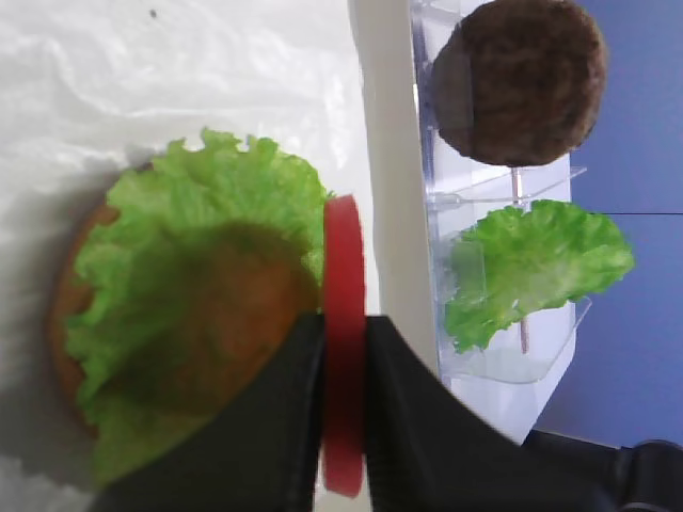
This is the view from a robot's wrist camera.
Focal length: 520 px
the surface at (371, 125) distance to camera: 250mm
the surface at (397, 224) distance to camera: 258mm
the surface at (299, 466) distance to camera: 64mm
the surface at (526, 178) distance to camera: 462mm
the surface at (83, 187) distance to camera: 141mm
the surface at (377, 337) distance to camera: 103mm
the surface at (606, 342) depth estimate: 877mm
